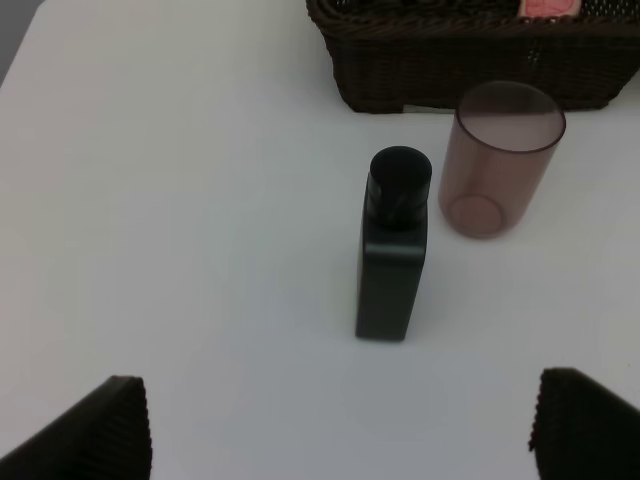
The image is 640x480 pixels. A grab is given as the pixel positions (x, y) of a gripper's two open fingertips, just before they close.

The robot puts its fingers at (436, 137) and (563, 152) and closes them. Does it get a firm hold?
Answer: Yes

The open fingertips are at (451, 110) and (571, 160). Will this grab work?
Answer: Yes

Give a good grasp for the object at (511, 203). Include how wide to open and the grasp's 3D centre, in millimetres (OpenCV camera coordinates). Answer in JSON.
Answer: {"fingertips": [[433, 130], [568, 168]], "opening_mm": 88, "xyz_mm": [113, -61, 396]}

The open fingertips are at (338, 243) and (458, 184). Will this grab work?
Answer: Yes

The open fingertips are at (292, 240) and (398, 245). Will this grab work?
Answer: No

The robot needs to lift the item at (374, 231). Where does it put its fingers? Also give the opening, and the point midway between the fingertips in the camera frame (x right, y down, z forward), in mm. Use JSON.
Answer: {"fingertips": [[344, 217], [448, 220]], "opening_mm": 55, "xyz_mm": [38, -13, 321]}

